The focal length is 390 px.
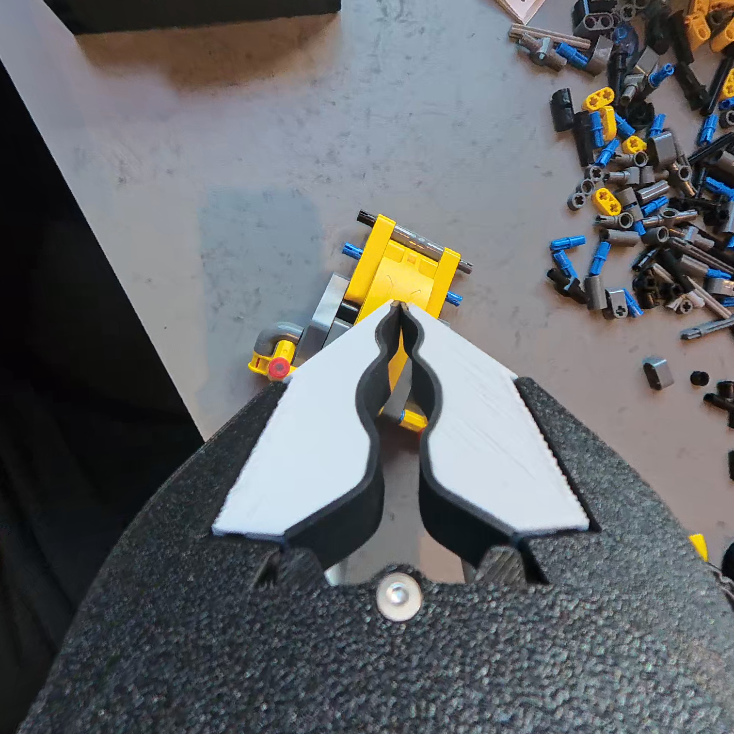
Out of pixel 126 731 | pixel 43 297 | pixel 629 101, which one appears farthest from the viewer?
pixel 43 297

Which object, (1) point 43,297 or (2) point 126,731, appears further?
(1) point 43,297

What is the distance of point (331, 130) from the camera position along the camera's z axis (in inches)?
6.53

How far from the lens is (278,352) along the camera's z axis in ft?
0.516

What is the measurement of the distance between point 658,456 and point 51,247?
39.4 cm

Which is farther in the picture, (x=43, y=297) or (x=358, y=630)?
(x=43, y=297)

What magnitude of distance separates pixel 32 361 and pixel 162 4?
0.236 metres

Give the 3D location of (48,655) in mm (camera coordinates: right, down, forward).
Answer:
(-179, 164, 252)

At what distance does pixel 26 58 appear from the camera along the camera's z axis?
0.156 meters

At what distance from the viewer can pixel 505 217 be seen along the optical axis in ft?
0.572

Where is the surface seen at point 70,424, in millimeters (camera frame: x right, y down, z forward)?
(-189, 36, 275)

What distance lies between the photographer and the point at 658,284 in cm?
17.9

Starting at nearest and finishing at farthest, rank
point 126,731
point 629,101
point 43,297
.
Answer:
point 126,731, point 629,101, point 43,297

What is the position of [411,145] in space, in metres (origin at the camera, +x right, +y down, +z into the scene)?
(0.021, -0.100, 0.169)

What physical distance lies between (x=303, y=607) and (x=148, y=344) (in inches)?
11.29

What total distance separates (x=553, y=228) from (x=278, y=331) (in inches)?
5.37

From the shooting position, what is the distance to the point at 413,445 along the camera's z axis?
179mm

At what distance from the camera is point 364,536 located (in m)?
0.077

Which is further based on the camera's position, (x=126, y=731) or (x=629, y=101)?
(x=629, y=101)

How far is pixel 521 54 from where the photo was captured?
16.8 cm

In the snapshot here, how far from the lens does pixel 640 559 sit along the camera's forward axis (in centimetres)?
5.8

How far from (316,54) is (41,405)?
0.268 meters

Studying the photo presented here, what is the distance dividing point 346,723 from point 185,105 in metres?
0.199
